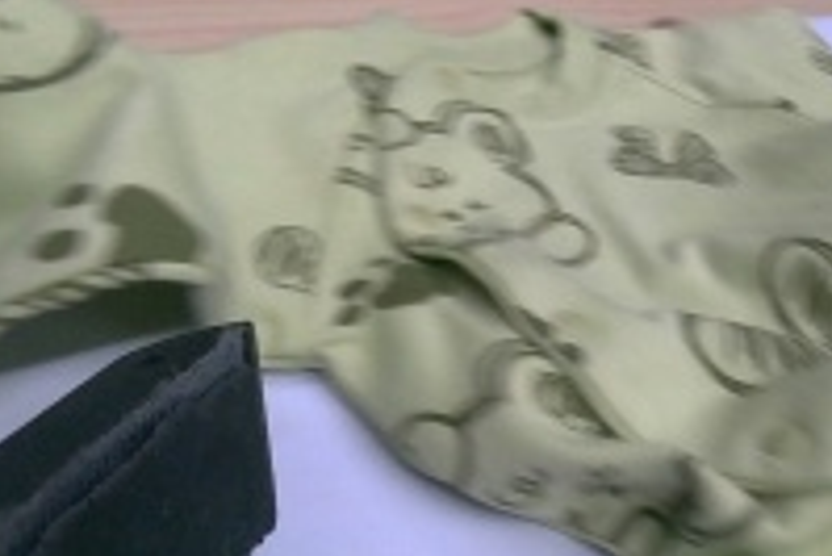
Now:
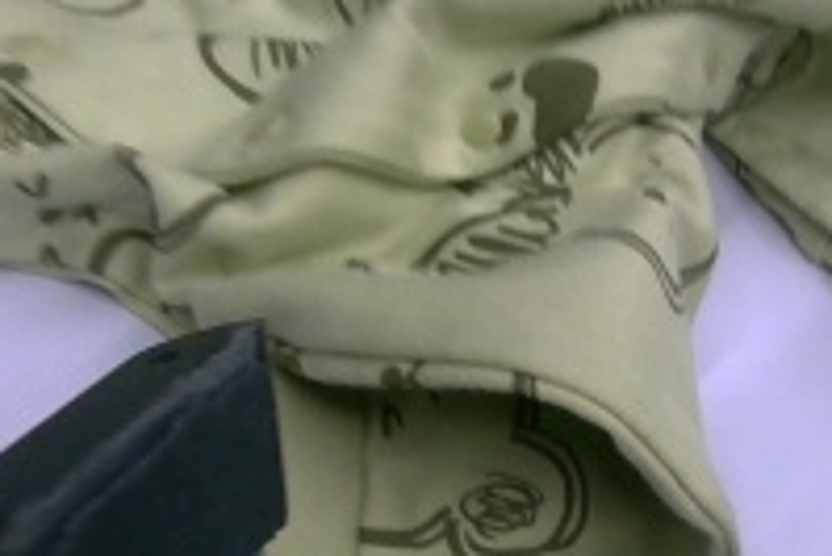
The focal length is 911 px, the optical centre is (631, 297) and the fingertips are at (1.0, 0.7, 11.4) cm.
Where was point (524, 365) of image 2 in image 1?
out of view
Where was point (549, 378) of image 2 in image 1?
out of view
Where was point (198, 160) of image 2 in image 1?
[717, 458]
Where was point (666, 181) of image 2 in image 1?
out of view
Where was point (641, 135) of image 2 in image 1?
out of view
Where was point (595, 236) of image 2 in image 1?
out of view
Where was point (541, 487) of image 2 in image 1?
out of view
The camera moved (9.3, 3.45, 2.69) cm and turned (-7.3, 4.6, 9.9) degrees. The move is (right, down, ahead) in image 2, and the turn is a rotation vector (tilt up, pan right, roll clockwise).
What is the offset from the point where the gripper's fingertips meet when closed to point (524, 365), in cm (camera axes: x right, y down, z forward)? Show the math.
Match in image 1: out of view, so can't triangulate
Depth ≈ 13.8 cm
Right of the camera = (x − centre x) × depth ÷ focal length = (524 − 631) × 13.8 ÷ 911 = -1.6 cm
Down from the camera = (y − centre y) × depth ÷ focal length = (365 − 297) × 13.8 ÷ 911 = 1.0 cm
From the fingertips = (right, down, depth) − fingertips = (-1.6, 1.0, 13.8) − (1.0, 0.7, 11.4) = (-2.6, 0.3, 2.4) cm
Between the fingers? no
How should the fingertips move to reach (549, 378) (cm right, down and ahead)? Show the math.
Match in image 1: out of view, so can't triangulate
Depth ≈ 13.7 cm
Right of the camera = (x − centre x) × depth ÷ focal length = (549 − 631) × 13.7 ÷ 911 = -1.2 cm
Down from the camera = (y − centre y) × depth ÷ focal length = (378 − 297) × 13.7 ÷ 911 = 1.2 cm
From the fingertips = (right, down, depth) − fingertips = (-1.2, 1.2, 13.7) − (1.0, 0.7, 11.4) = (-2.2, 0.5, 2.3) cm
Between the fingers? no
